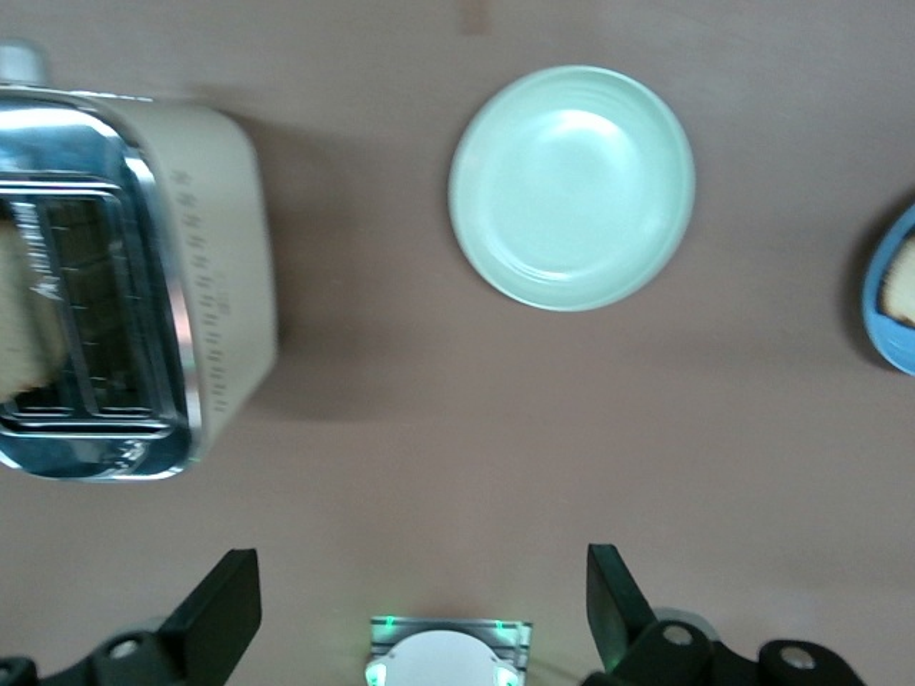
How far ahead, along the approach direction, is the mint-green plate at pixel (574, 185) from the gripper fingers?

32.9 cm

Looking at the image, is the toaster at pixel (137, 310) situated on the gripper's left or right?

left

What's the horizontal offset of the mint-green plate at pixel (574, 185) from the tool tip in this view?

right 10.6 cm

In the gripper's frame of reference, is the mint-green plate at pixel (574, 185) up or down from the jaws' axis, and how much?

up 17.6 cm

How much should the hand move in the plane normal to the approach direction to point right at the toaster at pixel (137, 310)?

left 18.8 cm, then up 7.0 cm

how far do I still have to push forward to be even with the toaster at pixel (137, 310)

17.8 cm

